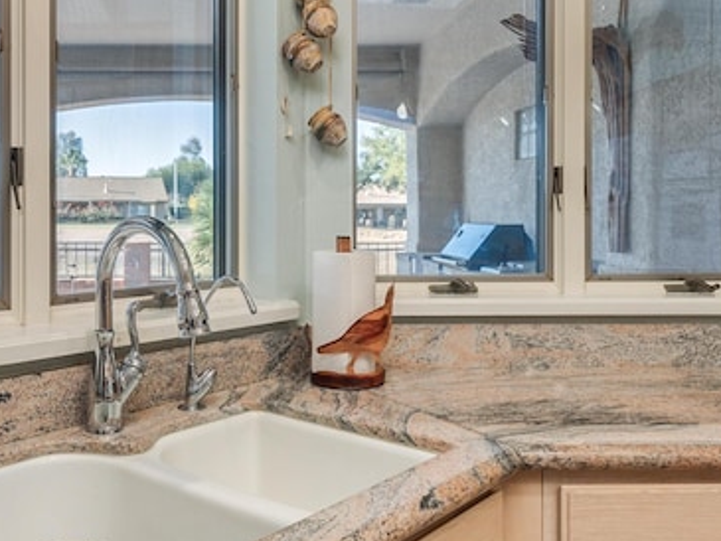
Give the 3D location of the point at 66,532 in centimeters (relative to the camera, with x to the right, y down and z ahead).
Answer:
(-46, 41, 112)

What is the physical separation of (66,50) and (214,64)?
410mm

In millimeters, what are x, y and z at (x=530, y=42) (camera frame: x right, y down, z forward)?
(445, -605, 1965)

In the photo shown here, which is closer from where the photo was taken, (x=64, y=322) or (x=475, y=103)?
(x=64, y=322)

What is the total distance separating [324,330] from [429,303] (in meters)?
0.36

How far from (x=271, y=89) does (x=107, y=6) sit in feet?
1.37

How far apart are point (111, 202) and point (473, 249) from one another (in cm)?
95

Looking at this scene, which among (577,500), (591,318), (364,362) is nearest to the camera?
(577,500)

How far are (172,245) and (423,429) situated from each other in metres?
0.53

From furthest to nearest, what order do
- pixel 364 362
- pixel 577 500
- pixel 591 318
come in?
pixel 591 318 → pixel 364 362 → pixel 577 500

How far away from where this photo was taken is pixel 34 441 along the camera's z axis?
3.83 ft

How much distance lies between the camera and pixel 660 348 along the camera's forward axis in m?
1.88

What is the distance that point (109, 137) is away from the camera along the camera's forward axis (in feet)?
5.01

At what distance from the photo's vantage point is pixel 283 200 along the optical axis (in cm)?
174

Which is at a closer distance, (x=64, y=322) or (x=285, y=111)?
(x=64, y=322)

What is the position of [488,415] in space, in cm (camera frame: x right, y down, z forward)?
(23, 27, 139)

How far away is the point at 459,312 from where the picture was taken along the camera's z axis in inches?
72.1

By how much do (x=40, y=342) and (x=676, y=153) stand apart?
65.5 inches

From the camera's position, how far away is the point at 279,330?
1.68 metres

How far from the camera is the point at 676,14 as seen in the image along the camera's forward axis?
2.02m

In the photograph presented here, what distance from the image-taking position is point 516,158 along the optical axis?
1971 mm

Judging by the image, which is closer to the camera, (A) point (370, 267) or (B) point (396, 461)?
(B) point (396, 461)

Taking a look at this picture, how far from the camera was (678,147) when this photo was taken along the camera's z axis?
2.02 meters
